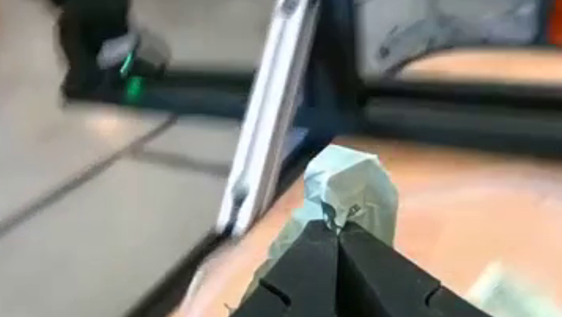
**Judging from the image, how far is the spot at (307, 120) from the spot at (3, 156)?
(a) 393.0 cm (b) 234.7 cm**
(b)

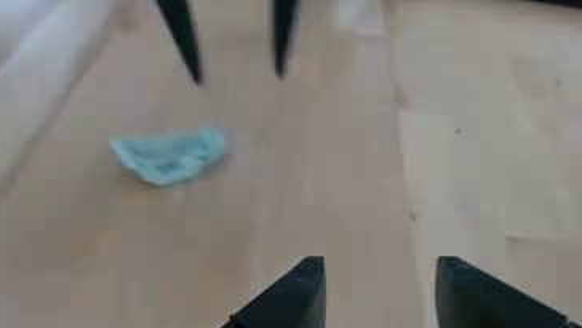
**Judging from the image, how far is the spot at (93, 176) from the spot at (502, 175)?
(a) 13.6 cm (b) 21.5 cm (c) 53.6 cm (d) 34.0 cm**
(b)

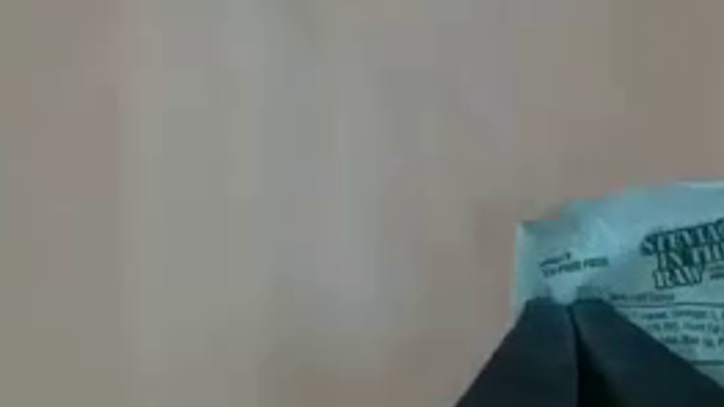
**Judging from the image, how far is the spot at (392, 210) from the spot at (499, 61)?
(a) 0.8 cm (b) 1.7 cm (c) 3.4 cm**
(c)

